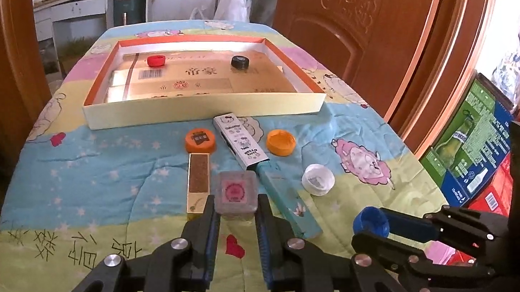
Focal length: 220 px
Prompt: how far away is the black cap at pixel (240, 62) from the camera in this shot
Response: Approx. 344 millimetres.

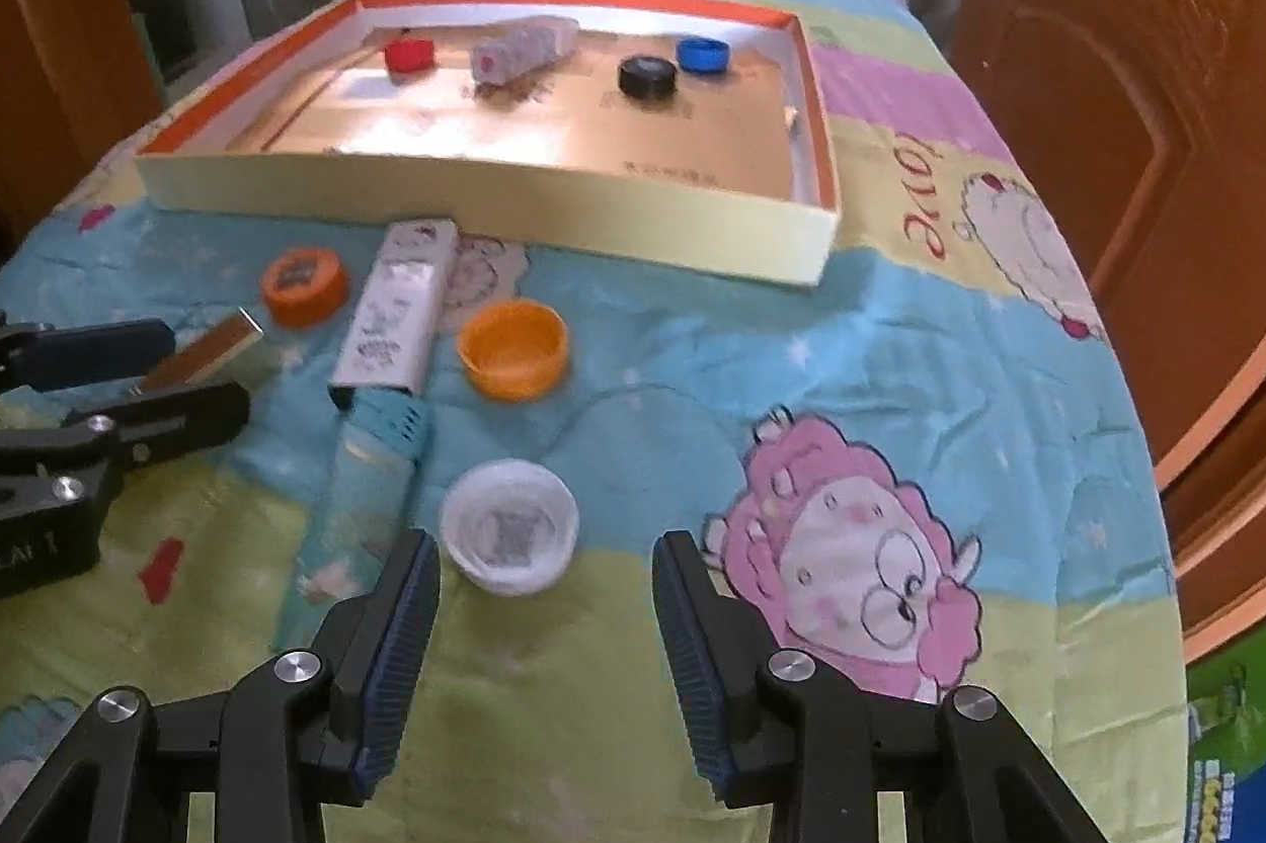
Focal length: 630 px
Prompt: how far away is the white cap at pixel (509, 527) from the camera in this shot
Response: Approx. 142 millimetres.

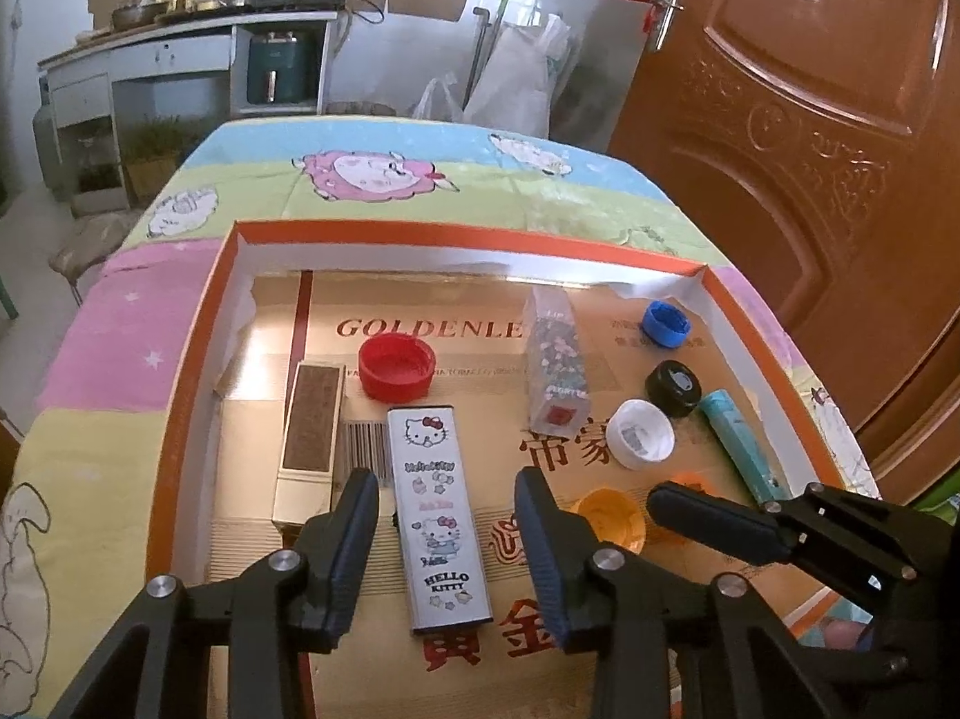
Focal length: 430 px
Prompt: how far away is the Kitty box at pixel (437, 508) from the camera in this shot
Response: Approx. 129 millimetres.

